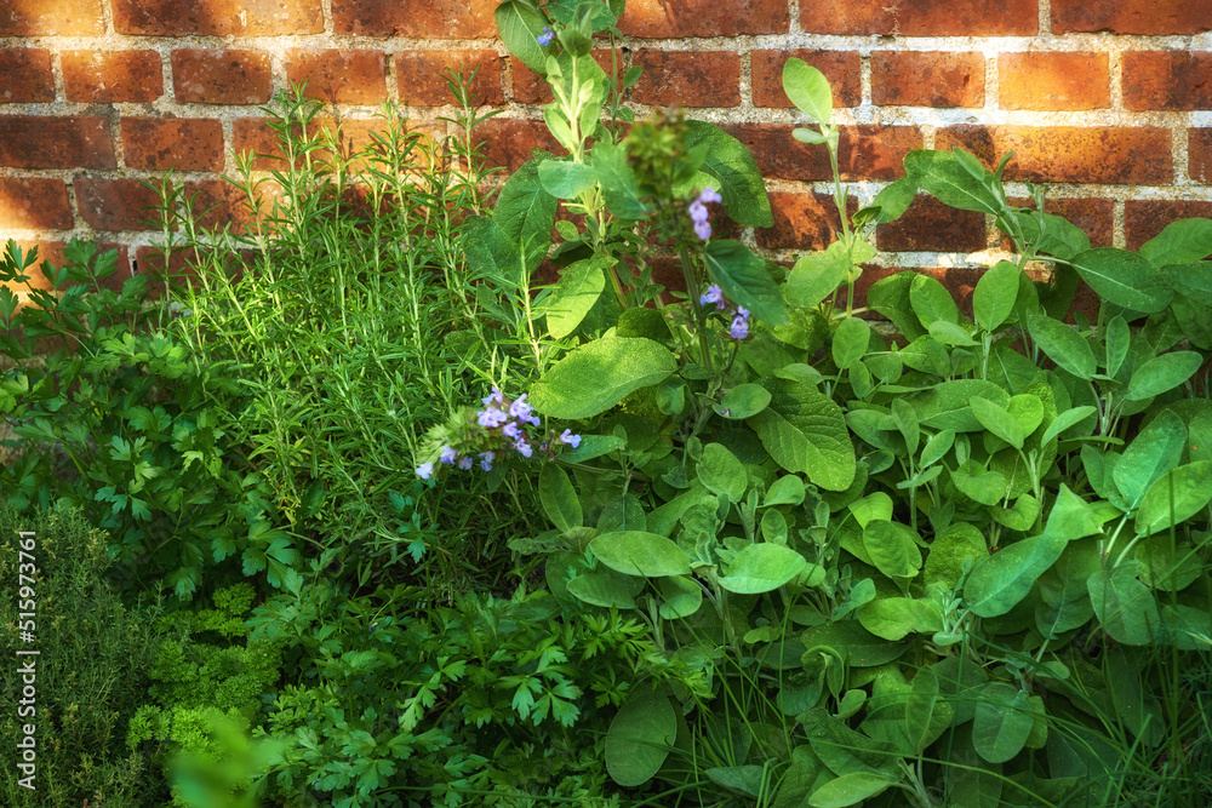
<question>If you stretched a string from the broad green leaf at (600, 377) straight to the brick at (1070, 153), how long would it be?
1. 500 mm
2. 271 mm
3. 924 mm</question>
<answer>1. 500 mm</answer>
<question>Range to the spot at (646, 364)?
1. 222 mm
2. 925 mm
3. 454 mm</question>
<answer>2. 925 mm</answer>
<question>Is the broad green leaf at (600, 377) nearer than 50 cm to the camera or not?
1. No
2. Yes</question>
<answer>1. No</answer>
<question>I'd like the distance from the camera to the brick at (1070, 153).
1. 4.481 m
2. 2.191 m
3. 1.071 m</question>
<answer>3. 1.071 m</answer>
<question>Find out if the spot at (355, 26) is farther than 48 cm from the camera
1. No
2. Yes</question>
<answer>2. Yes</answer>
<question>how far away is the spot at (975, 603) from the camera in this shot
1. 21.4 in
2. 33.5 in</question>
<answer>2. 33.5 in</answer>
